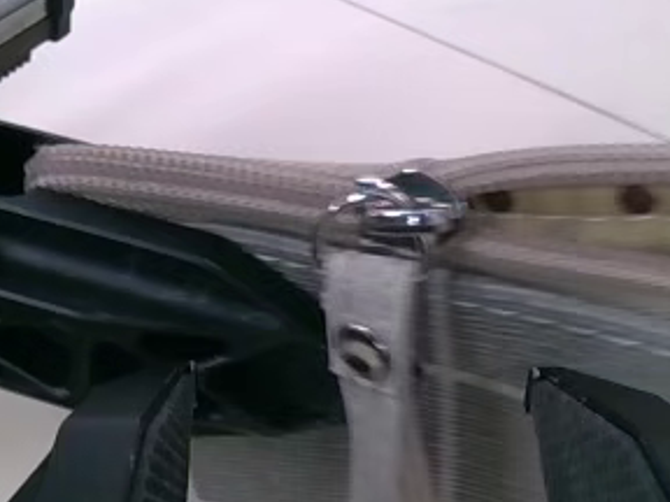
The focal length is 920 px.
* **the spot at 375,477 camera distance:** 114 millimeters
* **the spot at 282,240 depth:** 109 millimeters
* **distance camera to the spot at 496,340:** 108 millimeters
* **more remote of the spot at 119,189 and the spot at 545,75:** The spot at 545,75
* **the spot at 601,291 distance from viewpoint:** 102 millimeters
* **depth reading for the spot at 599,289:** 102 millimeters
